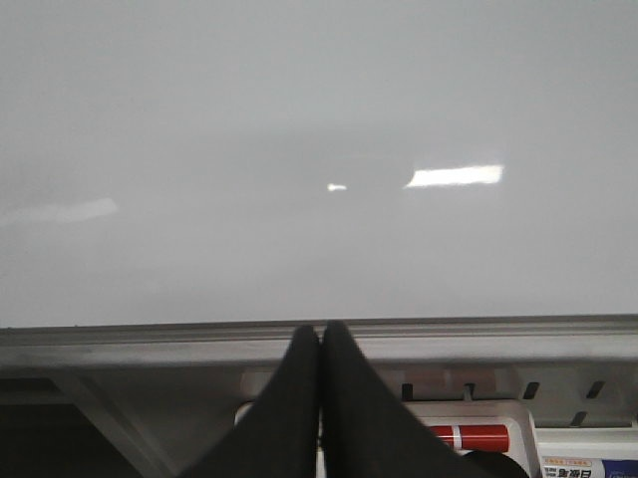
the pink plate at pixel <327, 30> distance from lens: No pink plate in this image
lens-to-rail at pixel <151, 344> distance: 22.7 cm
